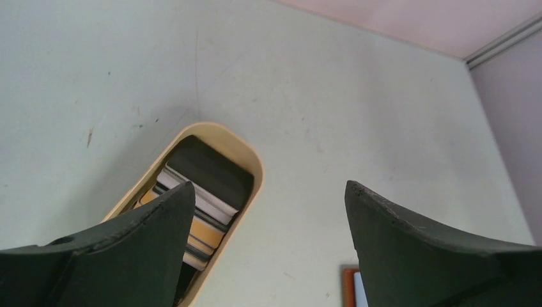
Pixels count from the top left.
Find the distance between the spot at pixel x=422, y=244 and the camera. About 73 millimeters from the camera.
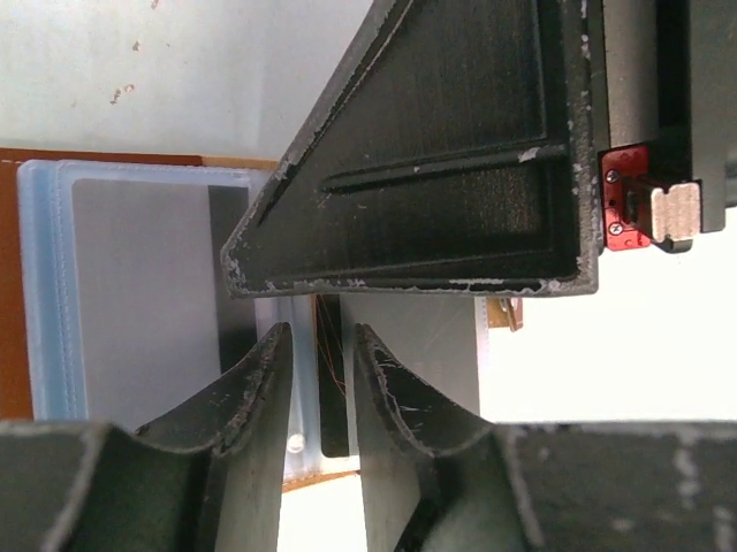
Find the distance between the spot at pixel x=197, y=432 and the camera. About 70 millimeters from the camera.
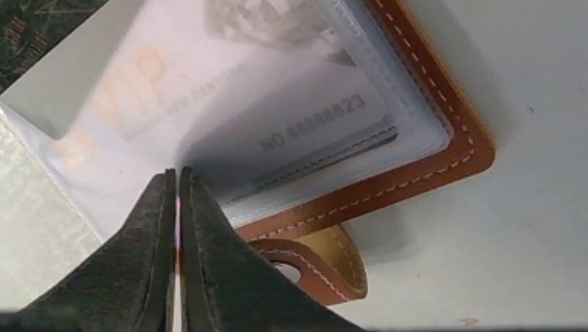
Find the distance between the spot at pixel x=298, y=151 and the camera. About 133 millimeters from the camera.
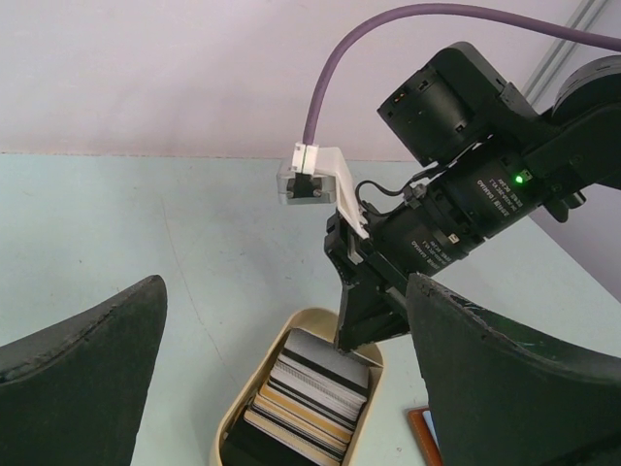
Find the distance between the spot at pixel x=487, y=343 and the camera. About 91 millimeters from the camera.
